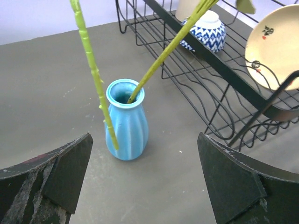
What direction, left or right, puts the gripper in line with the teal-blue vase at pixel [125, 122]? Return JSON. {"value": "left"}
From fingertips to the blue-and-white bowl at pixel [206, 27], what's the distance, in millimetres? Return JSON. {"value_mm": 332}
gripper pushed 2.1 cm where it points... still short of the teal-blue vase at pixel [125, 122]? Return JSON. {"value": true}
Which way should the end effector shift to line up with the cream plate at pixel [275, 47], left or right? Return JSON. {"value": "right"}
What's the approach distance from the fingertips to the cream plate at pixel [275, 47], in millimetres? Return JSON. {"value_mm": 253}
